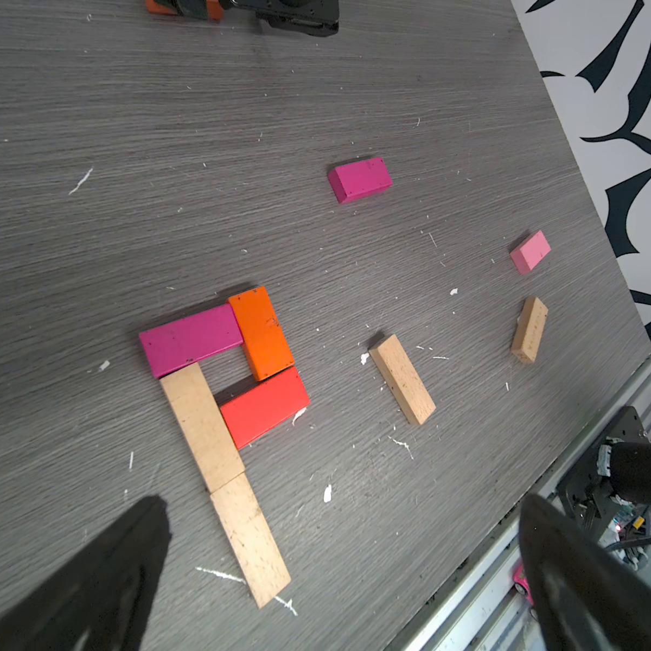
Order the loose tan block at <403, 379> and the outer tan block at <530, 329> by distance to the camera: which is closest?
The loose tan block
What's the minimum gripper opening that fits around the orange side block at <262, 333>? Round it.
Roughly 3 cm
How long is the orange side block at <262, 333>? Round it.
Roughly 6 cm
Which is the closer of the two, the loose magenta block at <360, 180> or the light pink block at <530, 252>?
The loose magenta block
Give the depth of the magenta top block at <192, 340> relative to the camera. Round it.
Roughly 24 cm
